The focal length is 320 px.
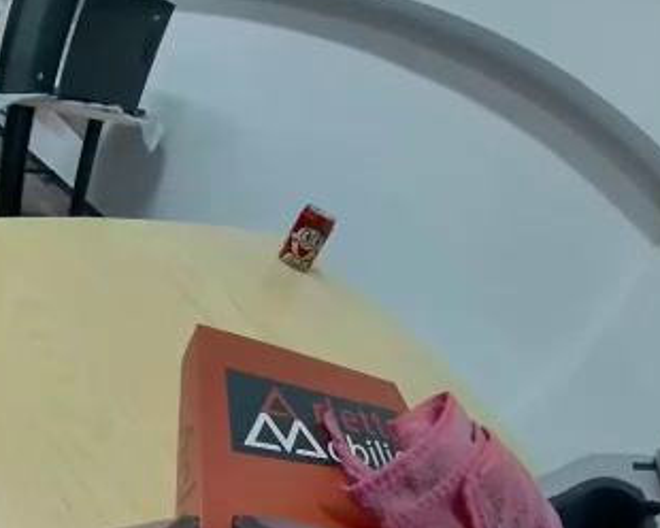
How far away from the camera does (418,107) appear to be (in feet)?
3.68

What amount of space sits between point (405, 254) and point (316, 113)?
0.60 metres

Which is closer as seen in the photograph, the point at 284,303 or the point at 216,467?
the point at 216,467

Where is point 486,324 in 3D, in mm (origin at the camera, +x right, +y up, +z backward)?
(500, -168, -1038)

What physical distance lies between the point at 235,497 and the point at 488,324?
1087 millimetres

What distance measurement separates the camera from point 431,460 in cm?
11.2

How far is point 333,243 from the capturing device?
1219 mm

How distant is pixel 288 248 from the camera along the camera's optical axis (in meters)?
0.48

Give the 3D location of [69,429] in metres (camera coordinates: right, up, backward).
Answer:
(-0.118, -0.072, -0.101)

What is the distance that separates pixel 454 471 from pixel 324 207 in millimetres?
1153

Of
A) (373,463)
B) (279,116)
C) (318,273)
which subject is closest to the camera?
(373,463)

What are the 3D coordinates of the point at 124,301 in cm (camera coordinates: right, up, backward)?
(-15.2, -2.1, -20.8)

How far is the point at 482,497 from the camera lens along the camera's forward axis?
110mm

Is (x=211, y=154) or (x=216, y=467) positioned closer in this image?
(x=216, y=467)

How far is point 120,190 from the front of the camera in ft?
5.34

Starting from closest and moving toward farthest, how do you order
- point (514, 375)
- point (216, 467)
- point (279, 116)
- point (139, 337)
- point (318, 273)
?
1. point (216, 467)
2. point (139, 337)
3. point (318, 273)
4. point (514, 375)
5. point (279, 116)

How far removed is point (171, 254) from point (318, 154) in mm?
1008

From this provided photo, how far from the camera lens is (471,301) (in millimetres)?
1058

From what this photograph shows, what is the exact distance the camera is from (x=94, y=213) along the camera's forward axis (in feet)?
5.65

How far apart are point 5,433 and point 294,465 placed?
13.9 centimetres

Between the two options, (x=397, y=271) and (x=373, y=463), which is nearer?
(x=373, y=463)

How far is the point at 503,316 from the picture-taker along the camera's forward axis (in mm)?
1022

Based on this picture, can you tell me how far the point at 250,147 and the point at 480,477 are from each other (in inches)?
54.97
